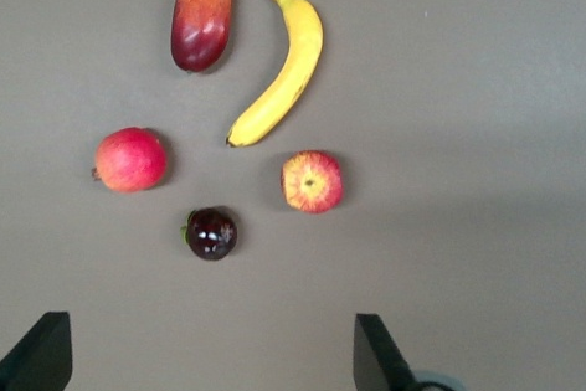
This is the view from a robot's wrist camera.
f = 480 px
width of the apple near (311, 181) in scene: 6.5 cm.
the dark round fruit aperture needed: 6.2 cm.
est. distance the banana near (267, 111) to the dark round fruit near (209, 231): 15.0 cm.
